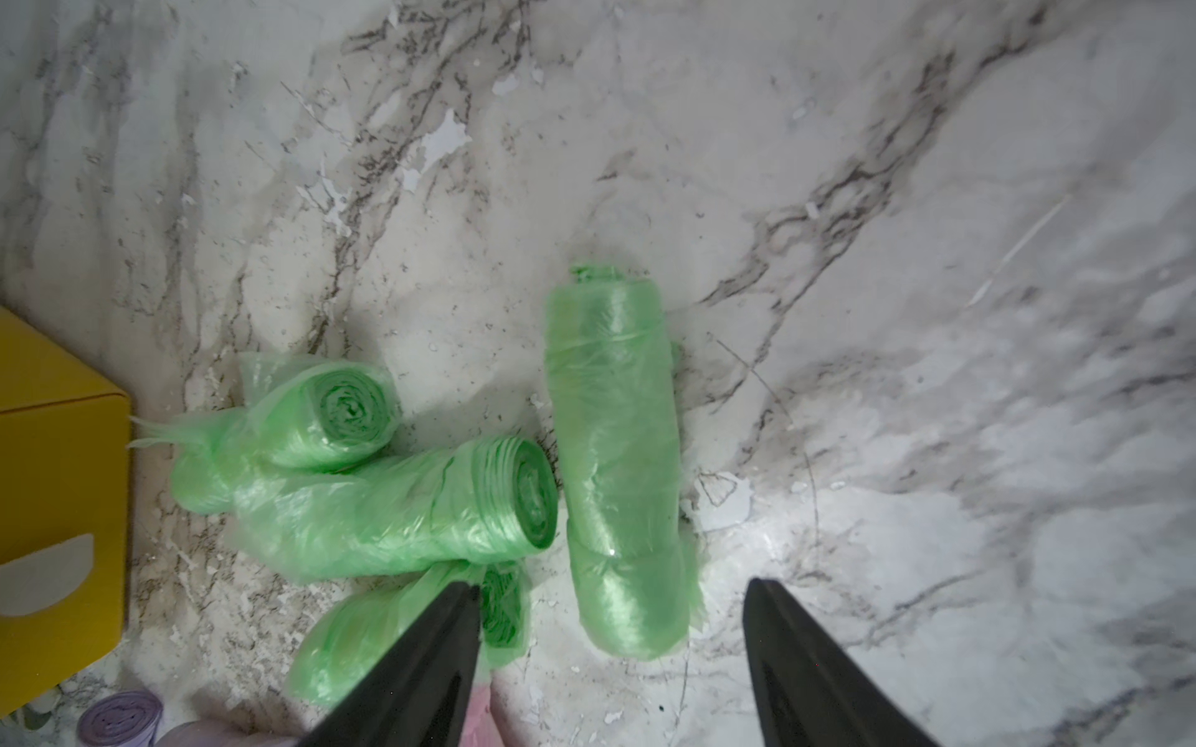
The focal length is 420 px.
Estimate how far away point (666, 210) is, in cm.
13.2
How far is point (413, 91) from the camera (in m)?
0.151
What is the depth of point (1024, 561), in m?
0.120
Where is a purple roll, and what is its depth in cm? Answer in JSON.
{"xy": [118, 722], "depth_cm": 27.1}
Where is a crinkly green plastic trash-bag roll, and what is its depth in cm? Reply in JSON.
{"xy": [608, 356], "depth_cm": 11.3}
